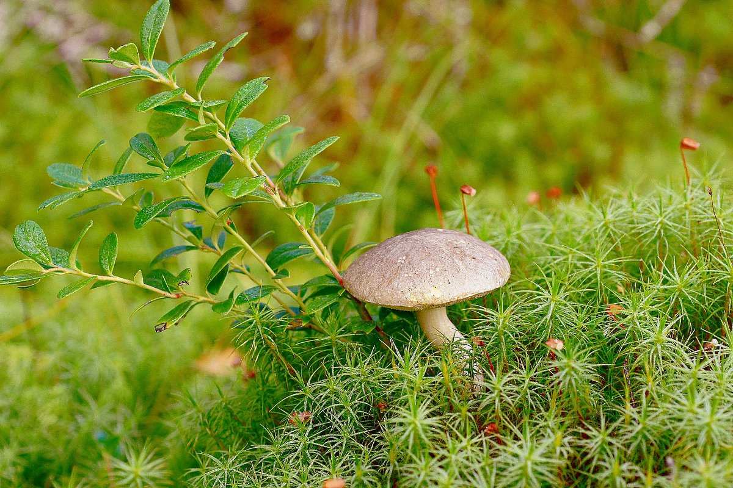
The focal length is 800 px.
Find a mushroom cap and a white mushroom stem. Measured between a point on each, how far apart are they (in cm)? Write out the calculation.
Mushroom cap: pixel (426, 271), depth ≈ 23.0 cm
White mushroom stem: pixel (446, 336), depth ≈ 24.7 cm
Difference in the image plane ≈ 2.2 cm
Depth difference = 24.7 - 23.0 = 1.7 cm
Straight-line distance = √(difference in the image plane² + depth difference²) = √(2.2² + 1.7²) = 2.8 cm
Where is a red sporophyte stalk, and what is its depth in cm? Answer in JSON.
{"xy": [435, 191], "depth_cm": 29.9}
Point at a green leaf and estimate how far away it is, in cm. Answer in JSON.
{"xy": [121, 179], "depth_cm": 22.8}
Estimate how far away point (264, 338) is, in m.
0.250
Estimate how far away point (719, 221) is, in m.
0.263
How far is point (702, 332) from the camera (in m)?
0.249
